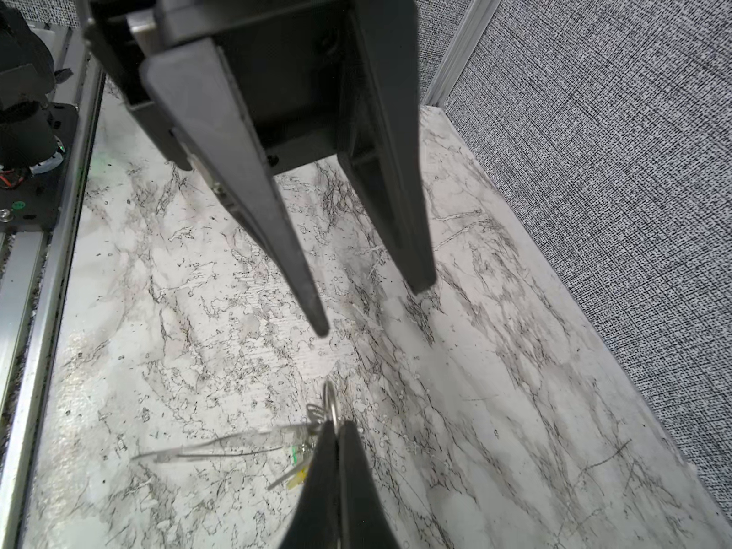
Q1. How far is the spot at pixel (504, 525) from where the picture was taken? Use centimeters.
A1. 32.6

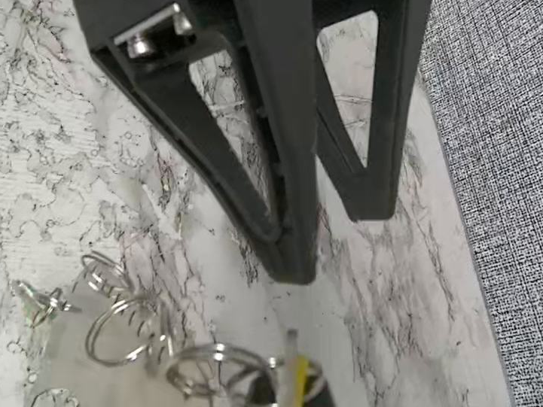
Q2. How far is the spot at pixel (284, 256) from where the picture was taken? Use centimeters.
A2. 13.6

